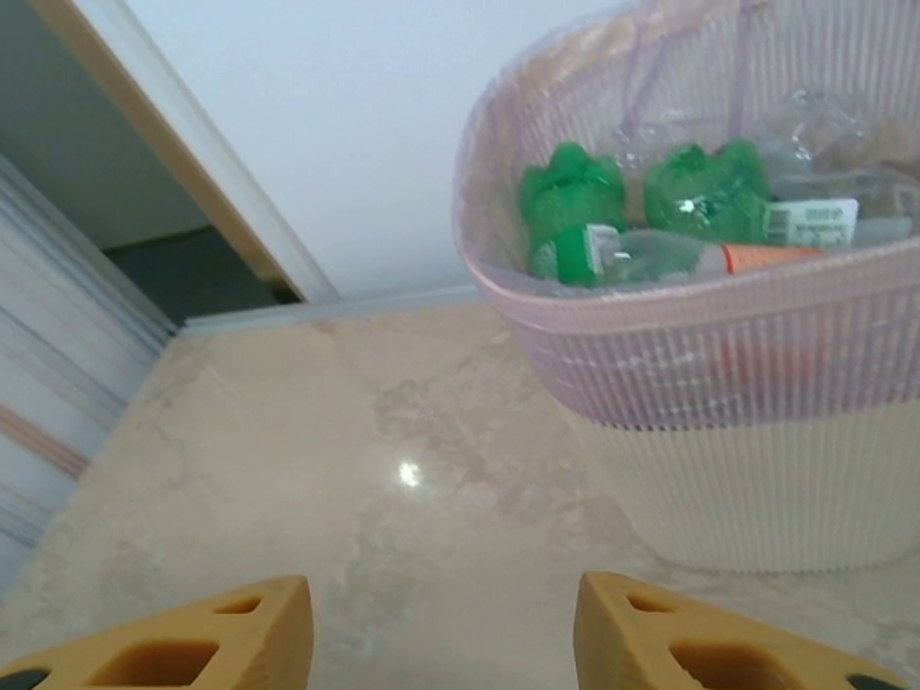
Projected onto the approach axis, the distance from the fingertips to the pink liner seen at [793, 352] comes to 5.7 inches.
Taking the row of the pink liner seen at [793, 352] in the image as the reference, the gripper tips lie below it.
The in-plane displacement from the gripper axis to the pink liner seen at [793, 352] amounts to 5.1 inches right and 1.0 inches down.
